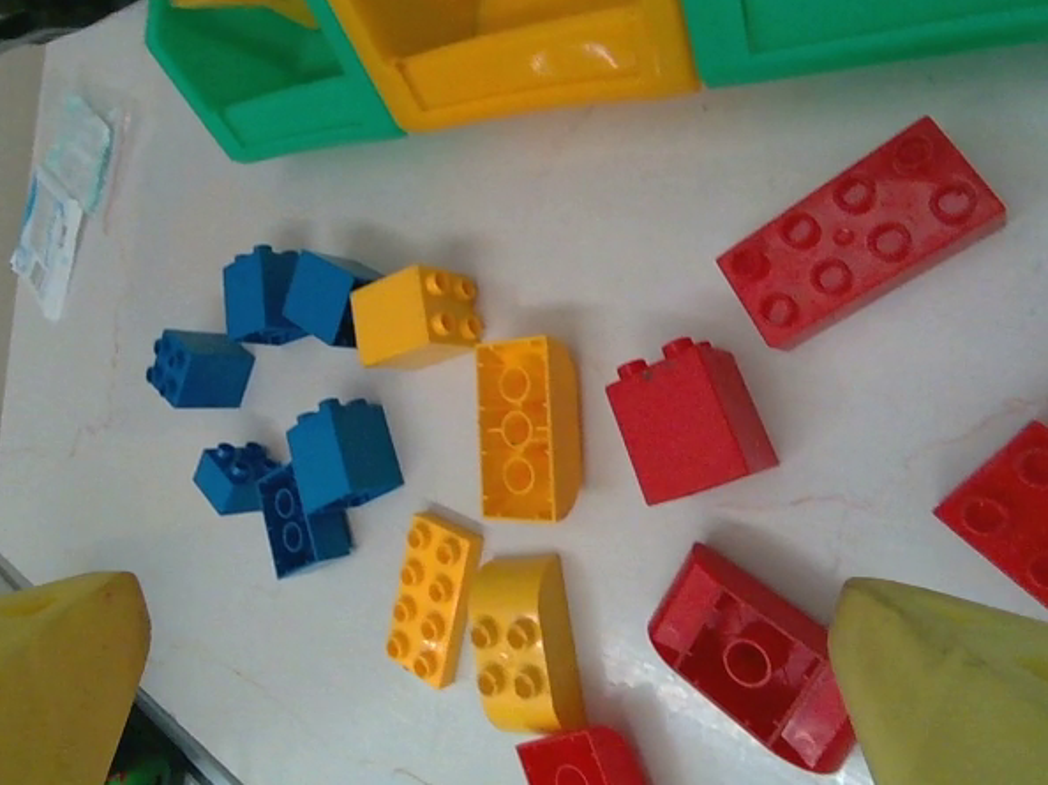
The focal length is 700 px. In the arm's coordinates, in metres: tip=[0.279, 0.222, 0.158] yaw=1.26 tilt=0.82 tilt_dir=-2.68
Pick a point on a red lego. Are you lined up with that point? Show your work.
Red lego: pixel (913, 203)
Where the gripper would land, going straight down: (777, 507)
Gap right in the picture ≈ 0.041 m
Gap up in the picture ≈ 0.081 m
Picture right, in the arm's axes = (cos(yaw), sin(yaw)) = (cos(1.26), sin(1.26)) = (0.306, 0.952)
Picture up, in the arm's axes = (-sin(yaw), cos(yaw)) = (-0.952, 0.306)
Move = gap right × picture right + gap up × picture up = 0.041 × (0.306, 0.952) + 0.081 × (-0.952, 0.306) = (-0.065, 0.064) m
New position = tip + move = (0.279, 0.222) + (-0.065, 0.064) = (0.214, 0.286) m
Length of the move = √((-0.065)² + 0.064²) = 0.091 m
Lined up (within 0.02 m)? 0.091 ≥ 0.02, so no
